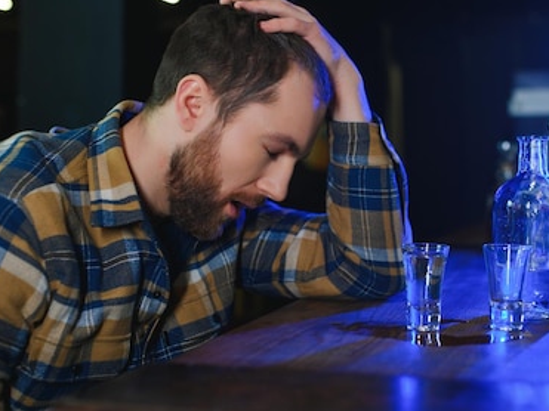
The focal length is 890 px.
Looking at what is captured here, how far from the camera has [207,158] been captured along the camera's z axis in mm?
1518

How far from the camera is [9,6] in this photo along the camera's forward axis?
5.35m

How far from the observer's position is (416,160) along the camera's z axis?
179 inches

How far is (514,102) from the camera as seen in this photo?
4515 millimetres

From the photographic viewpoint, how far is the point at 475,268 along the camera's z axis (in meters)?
2.13

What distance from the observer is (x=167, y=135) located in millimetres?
1526

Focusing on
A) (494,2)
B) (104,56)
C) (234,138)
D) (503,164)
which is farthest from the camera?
(494,2)

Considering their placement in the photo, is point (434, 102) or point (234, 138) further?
point (434, 102)

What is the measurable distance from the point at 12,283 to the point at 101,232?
0.63ft

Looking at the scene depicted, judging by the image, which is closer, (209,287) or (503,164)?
(209,287)

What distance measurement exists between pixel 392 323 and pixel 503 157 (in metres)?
2.26

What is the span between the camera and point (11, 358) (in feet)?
4.03

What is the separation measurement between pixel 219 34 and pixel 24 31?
154cm

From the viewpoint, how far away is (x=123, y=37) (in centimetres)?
278

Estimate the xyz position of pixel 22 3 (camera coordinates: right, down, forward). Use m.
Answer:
(-0.80, -0.65, 2.89)

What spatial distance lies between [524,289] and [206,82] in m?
0.63

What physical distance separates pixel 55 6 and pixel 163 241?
1507 mm

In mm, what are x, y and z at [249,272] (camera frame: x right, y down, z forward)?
(-49, 132, 1761)

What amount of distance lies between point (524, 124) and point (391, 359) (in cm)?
356

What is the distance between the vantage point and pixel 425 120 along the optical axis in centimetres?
466

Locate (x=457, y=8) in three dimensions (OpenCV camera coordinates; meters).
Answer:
(0.95, -1.03, 4.55)

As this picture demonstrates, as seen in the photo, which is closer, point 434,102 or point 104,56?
point 104,56

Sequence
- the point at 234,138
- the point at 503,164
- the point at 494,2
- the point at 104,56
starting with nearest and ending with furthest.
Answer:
the point at 234,138, the point at 104,56, the point at 503,164, the point at 494,2
